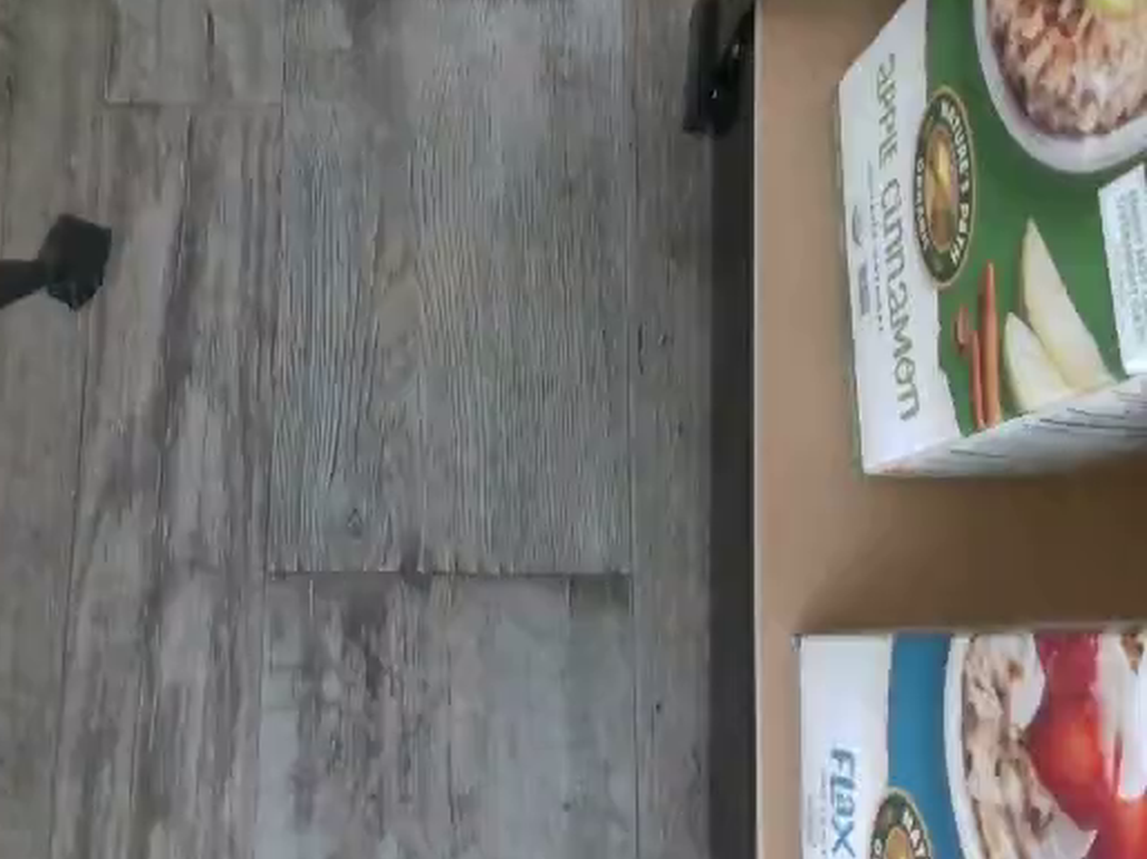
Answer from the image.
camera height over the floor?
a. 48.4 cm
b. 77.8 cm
a. 48.4 cm
